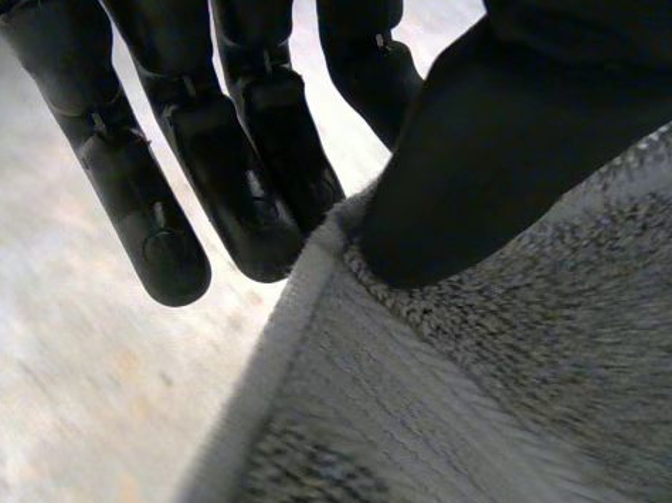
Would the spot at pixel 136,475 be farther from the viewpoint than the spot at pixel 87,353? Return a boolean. false
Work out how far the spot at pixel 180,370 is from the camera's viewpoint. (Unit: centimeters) roughly 63.2 cm
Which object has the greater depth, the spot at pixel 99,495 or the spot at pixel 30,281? the spot at pixel 30,281
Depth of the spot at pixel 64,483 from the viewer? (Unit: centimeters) roughly 56.5 cm
